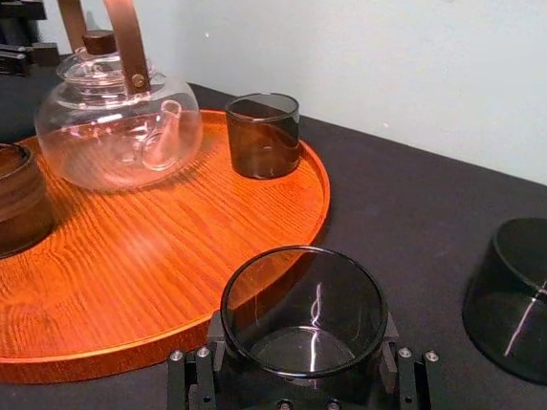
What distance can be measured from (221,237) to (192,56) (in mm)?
424

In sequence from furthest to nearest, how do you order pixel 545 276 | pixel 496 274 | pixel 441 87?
1. pixel 441 87
2. pixel 545 276
3. pixel 496 274

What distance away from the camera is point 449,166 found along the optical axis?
1.225 ft

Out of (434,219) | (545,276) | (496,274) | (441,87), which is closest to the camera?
(496,274)

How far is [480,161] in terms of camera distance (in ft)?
1.25

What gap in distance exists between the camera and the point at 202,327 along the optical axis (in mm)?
203

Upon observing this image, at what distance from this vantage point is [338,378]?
0.14 metres

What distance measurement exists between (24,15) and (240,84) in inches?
10.56

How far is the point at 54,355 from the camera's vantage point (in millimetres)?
205

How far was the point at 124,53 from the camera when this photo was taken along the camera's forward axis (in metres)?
0.28

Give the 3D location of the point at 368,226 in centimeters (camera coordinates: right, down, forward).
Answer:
(7.6, 1.7, 29.8)

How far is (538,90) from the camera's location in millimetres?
322

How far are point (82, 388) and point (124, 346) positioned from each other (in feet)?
0.10

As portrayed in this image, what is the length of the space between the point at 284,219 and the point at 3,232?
19.5 centimetres

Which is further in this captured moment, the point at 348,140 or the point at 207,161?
the point at 348,140

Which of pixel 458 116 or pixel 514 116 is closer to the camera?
pixel 514 116

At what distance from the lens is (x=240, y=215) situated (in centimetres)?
30.8

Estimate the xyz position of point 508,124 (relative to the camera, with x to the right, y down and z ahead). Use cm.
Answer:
(22.4, -7.7, 34.9)

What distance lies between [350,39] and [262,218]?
0.25 m

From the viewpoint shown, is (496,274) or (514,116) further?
(514,116)

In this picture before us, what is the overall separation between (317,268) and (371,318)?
0.04m

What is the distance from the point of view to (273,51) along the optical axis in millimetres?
495

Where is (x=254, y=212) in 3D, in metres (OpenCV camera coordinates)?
(-0.015, 0.006, 0.311)
